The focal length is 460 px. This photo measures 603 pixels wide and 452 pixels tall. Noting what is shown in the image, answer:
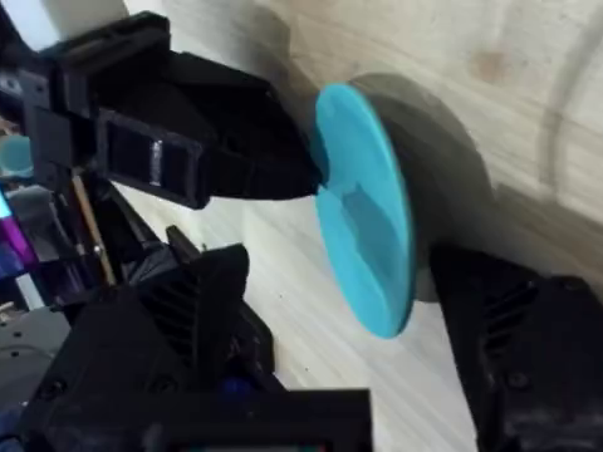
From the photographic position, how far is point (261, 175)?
0.223 meters

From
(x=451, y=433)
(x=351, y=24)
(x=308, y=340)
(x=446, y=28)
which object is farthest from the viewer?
(x=308, y=340)

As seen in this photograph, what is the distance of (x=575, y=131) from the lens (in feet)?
0.449

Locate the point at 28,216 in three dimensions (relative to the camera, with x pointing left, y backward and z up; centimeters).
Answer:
(113.4, -200.3, 4.0)

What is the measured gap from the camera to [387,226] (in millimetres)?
180

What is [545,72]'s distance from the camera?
138 mm

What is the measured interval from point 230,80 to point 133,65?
5.0 cm

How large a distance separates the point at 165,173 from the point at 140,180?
14mm

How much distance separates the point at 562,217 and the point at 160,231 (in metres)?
0.533

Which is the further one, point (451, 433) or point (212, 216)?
point (212, 216)

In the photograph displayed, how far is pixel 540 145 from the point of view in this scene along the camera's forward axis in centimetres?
14.8

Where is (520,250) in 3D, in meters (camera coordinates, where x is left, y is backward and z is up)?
(-0.084, -0.171, -0.009)

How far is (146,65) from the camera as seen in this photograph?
0.230 meters

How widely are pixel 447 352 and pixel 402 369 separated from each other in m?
0.049

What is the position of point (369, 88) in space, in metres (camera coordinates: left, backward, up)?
(-0.031, -0.203, 0.062)

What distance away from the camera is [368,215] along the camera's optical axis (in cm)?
20.3

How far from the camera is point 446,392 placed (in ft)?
0.803

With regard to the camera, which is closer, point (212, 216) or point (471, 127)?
point (471, 127)

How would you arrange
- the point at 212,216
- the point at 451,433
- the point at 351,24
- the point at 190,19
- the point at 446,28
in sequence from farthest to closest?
1. the point at 212,216
2. the point at 190,19
3. the point at 451,433
4. the point at 351,24
5. the point at 446,28

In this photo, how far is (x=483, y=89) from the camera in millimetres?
158

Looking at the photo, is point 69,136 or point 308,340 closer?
point 69,136

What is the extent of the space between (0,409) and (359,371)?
272 millimetres

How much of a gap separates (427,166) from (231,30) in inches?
6.21
